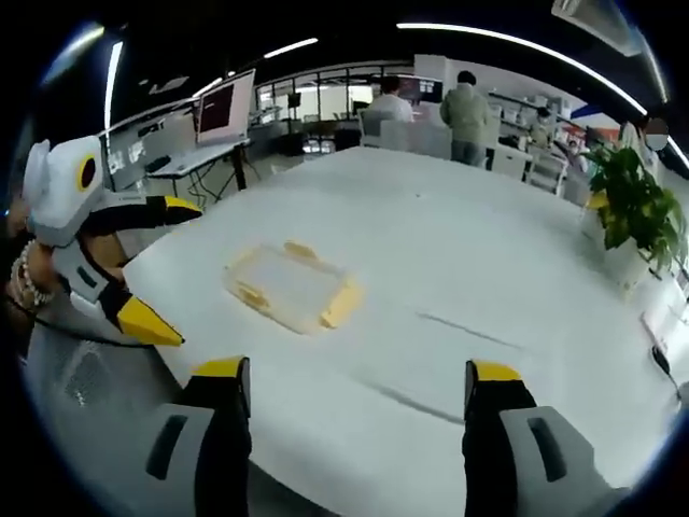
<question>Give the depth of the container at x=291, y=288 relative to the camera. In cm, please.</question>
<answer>approximately 29.8 centimeters</answer>
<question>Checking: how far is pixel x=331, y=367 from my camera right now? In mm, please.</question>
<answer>approximately 210 millimeters</answer>
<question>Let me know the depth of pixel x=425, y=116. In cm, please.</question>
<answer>approximately 295.2 centimeters</answer>
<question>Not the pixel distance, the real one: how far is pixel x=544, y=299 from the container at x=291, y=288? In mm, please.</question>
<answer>approximately 389 millimeters</answer>
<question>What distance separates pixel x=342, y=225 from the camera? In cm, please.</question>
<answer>approximately 43.0 centimeters</answer>
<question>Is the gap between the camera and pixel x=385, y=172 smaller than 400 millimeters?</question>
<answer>no</answer>
